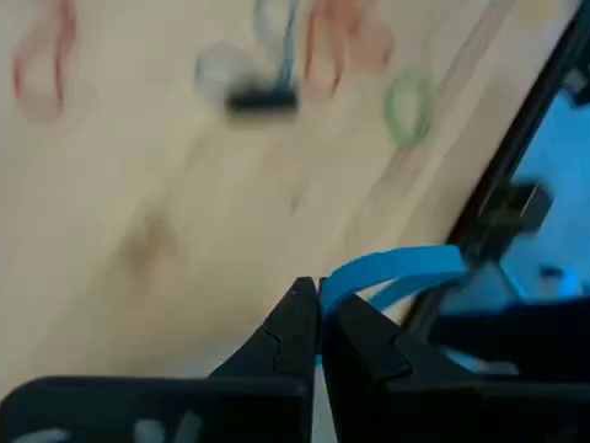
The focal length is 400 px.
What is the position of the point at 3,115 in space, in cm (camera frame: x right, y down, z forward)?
(-19.0, -6.9, 24.4)

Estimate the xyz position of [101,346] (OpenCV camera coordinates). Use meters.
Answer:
(-0.134, 0.086, 0.264)

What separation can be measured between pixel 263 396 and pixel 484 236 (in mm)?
389

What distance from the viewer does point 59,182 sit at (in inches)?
10.10

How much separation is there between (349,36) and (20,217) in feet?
0.973

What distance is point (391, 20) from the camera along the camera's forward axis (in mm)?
371

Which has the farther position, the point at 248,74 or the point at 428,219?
the point at 428,219

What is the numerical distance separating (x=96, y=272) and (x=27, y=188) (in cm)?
7.1

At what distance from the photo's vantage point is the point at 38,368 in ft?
0.813

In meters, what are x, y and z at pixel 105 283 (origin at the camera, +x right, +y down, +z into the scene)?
(-0.132, 0.043, 0.266)

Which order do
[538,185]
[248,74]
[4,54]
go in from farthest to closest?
[538,185], [248,74], [4,54]

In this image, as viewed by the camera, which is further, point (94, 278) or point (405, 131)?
point (405, 131)

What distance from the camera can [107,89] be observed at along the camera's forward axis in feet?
0.889

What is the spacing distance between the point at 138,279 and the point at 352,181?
0.630 feet

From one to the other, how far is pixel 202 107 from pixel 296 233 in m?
0.123

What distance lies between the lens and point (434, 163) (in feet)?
1.265

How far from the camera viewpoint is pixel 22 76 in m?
0.249

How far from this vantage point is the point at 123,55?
27.6 centimetres

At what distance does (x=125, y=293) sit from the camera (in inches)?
10.68

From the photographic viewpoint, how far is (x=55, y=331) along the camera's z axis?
0.253 meters

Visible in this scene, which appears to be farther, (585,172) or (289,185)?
(585,172)

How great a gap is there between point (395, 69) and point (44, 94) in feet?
0.947

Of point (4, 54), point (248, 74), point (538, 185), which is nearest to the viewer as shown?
point (4, 54)
